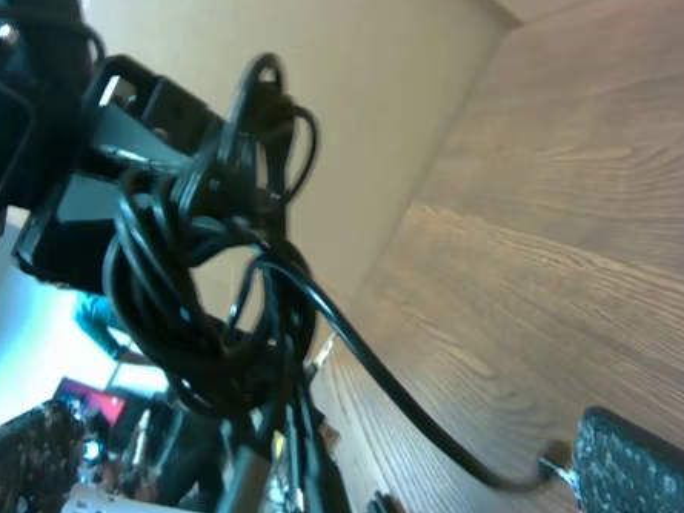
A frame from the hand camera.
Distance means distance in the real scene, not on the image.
distance from the point at [192, 9] to the point at [28, 352] is roughly 213 centimetres
The point at [397, 292] and the point at [269, 354] are 69 centimetres apart.
The distance from the camera to the point at [28, 352] is 233 centimetres.
The distance between the lens and the point at [269, 354] is 17 centimetres.
The picture puts the point at [472, 31] at a depth of 94 centimetres.
The point at [192, 9] sits 83 centimetres from the camera.
